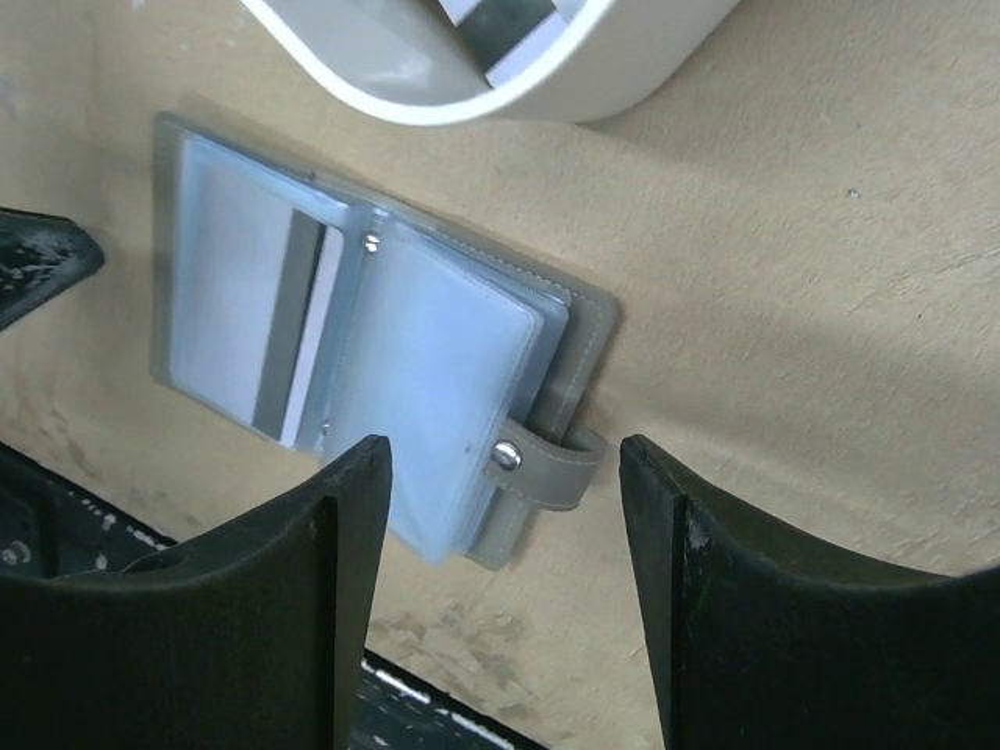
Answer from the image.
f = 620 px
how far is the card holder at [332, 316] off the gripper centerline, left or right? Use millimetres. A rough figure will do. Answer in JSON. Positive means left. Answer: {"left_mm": 55}
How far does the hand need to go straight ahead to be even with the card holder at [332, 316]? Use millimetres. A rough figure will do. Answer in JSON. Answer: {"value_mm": 55}
